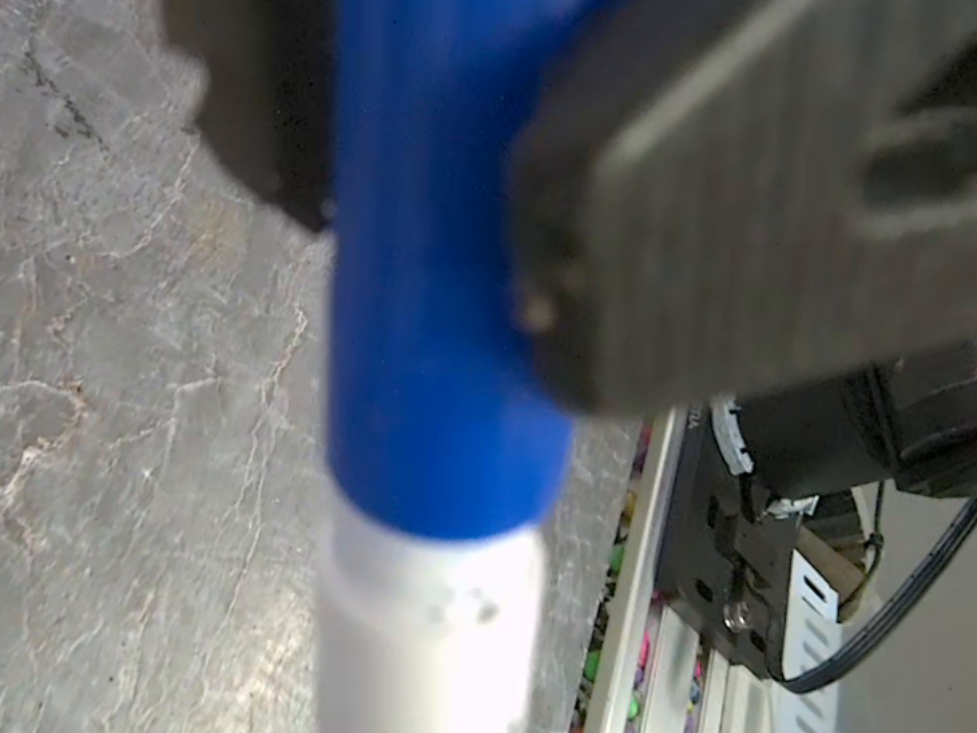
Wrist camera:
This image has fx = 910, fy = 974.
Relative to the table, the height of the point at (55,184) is 0 inches.
